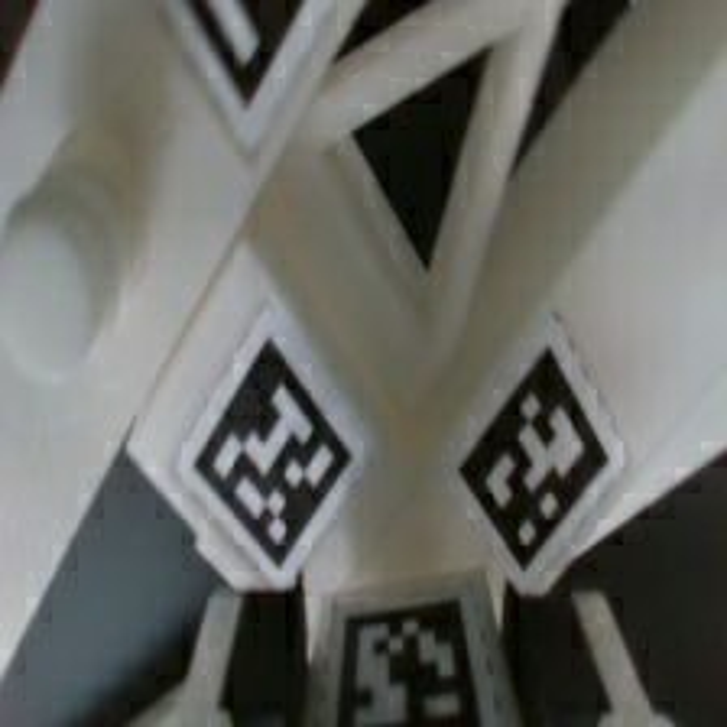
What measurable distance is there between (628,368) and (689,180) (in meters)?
0.02

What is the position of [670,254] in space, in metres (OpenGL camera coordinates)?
(0.050, 0.010, -0.086)

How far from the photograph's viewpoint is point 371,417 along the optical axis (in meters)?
0.09

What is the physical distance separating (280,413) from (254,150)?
2.7 cm

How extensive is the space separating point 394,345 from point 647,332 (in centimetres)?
4.4

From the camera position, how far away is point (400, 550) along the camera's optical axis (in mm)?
101

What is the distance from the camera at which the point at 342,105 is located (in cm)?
8.7

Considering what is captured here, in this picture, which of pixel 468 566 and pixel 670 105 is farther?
pixel 468 566

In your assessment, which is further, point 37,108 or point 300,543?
point 300,543

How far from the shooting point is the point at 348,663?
0.246 feet

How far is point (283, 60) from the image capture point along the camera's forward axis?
7.6 centimetres

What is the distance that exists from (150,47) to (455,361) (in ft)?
0.20

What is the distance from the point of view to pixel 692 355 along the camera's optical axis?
0.09 meters

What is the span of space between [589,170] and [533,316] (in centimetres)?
1.8

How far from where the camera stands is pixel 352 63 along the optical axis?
0.09 meters

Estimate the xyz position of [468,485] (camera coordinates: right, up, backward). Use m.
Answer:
(0.019, -0.014, -0.097)

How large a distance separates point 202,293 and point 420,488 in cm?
4.4

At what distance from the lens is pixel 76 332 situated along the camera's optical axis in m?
0.07

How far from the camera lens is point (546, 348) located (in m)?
0.09

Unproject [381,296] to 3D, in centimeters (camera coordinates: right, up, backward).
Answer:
(0.2, 0.6, -9.5)

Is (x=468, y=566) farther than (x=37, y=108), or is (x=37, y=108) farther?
(x=468, y=566)
